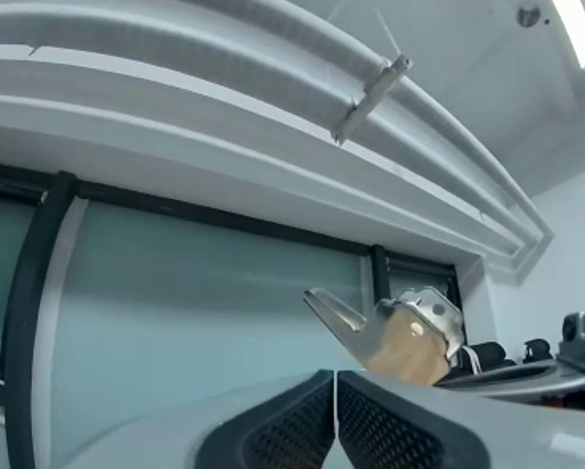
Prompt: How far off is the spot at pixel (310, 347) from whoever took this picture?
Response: around 1.13 m

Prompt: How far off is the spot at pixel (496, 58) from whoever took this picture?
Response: around 1.40 m

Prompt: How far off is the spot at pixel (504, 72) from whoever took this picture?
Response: around 1.49 m

